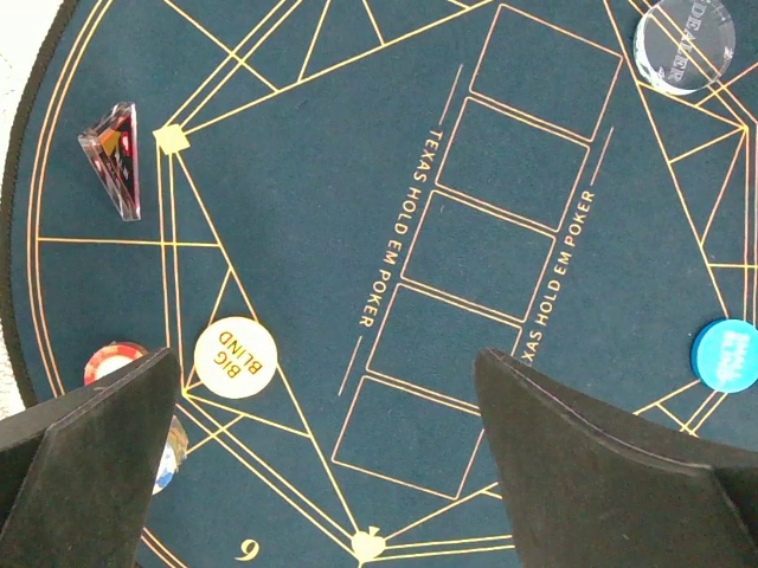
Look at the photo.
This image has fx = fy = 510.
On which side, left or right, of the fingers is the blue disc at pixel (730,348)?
Right
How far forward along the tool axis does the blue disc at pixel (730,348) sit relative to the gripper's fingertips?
About 0.107 metres
